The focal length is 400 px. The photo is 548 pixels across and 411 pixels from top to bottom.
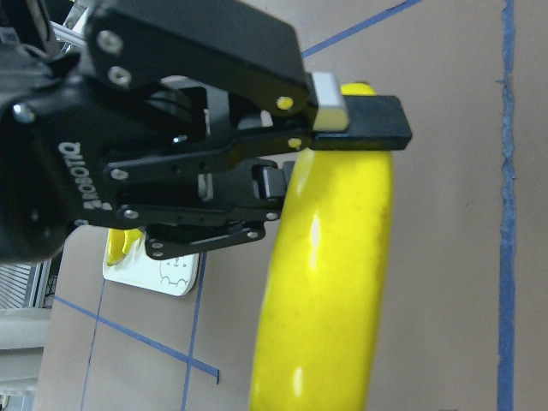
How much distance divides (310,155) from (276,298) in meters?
0.053

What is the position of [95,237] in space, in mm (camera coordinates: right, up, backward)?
(-434, -81, -958)

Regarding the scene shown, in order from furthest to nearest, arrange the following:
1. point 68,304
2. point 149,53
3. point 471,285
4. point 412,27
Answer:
1. point 68,304
2. point 412,27
3. point 471,285
4. point 149,53

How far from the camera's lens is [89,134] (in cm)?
12.8

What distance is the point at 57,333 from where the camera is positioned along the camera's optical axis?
1.038m

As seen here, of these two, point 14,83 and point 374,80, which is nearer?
point 14,83

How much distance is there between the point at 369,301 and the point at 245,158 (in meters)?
0.064

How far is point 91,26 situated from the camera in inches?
3.83

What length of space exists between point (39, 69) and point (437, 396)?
31.3 cm

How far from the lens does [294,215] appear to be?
0.143 metres

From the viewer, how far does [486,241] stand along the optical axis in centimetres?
28.4

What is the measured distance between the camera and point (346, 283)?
0.131 meters

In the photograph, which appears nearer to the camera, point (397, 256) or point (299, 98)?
point (299, 98)

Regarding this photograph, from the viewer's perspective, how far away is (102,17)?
0.312 ft

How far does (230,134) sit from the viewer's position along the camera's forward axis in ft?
0.429

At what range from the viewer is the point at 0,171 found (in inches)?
4.72

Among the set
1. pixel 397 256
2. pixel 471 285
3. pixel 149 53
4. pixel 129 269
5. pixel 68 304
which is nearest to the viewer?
pixel 149 53

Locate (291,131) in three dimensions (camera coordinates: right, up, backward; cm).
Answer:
(0.6, 2.4, -13.2)

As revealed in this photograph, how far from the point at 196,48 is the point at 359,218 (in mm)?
75

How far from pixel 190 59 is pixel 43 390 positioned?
48.03 inches

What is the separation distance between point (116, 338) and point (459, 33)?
726 mm

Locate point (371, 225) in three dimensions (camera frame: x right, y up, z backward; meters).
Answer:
(0.033, -0.007, -0.136)

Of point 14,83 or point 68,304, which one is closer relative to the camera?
point 14,83
